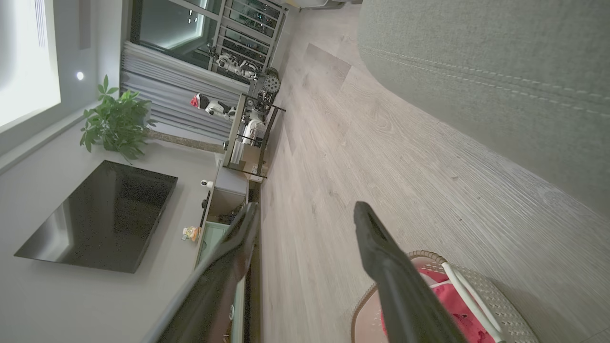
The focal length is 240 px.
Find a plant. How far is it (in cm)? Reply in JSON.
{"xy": [116, 119], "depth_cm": 295.9}
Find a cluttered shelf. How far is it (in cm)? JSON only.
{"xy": [252, 128], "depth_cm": 312.5}
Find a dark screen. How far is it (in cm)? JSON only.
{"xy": [105, 215], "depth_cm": 200.5}
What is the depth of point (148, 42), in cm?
358.3
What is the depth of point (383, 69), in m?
0.340
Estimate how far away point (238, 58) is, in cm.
329.9
